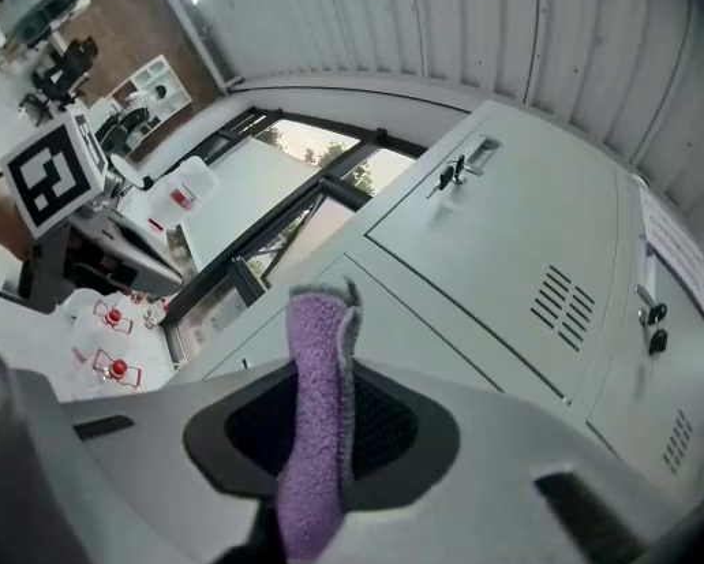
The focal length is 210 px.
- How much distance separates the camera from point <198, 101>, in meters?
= 2.19
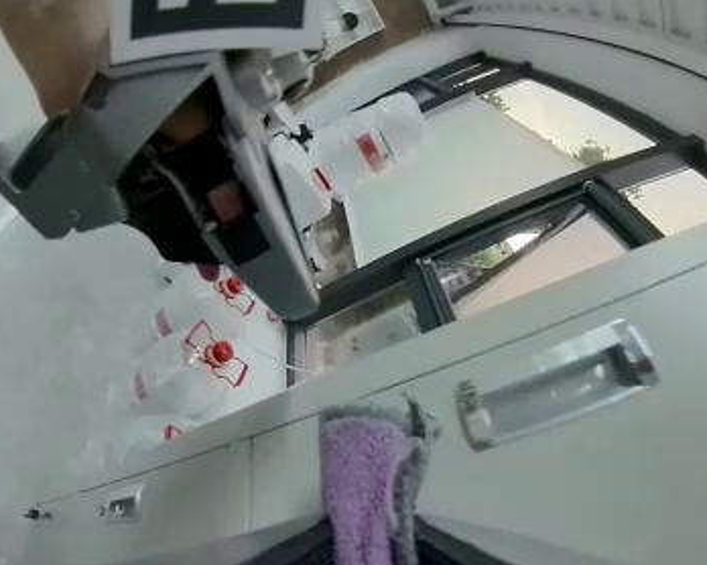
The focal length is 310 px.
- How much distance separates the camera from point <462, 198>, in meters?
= 1.55
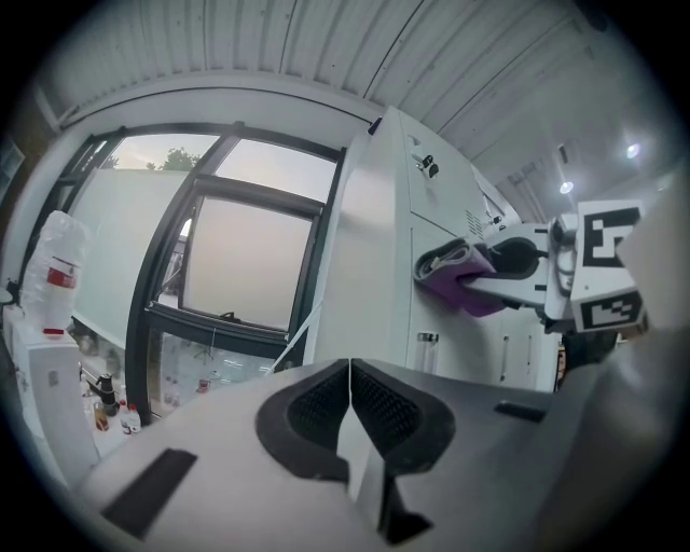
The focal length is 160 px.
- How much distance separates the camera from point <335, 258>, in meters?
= 0.52
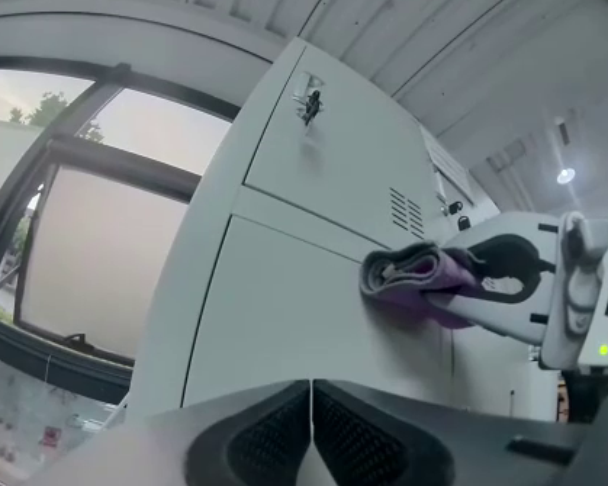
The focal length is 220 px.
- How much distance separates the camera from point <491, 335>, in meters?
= 0.31
